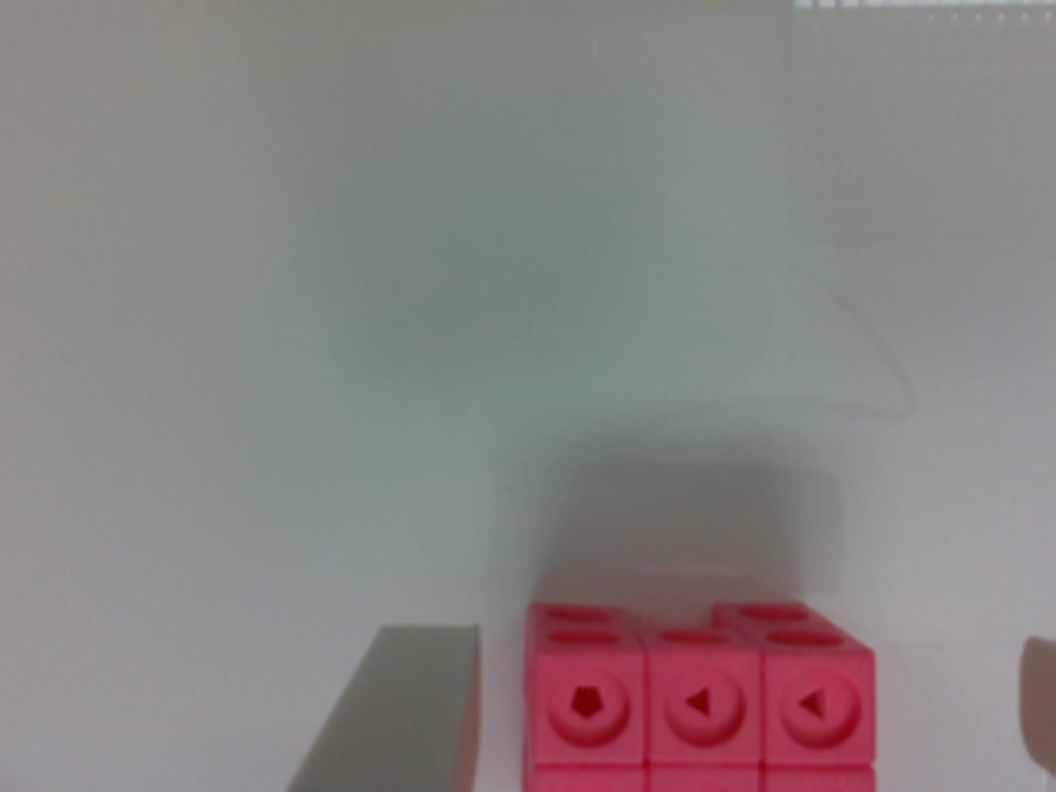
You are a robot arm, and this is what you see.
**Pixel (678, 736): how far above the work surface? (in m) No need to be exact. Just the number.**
0.04

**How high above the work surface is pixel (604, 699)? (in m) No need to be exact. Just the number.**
0.04

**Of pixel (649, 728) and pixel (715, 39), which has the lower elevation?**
pixel (715, 39)

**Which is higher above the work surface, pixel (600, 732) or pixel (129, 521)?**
pixel (600, 732)

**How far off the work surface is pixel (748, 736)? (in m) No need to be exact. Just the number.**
0.04

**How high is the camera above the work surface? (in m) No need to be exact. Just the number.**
0.20

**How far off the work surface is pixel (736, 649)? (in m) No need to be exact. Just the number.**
0.04

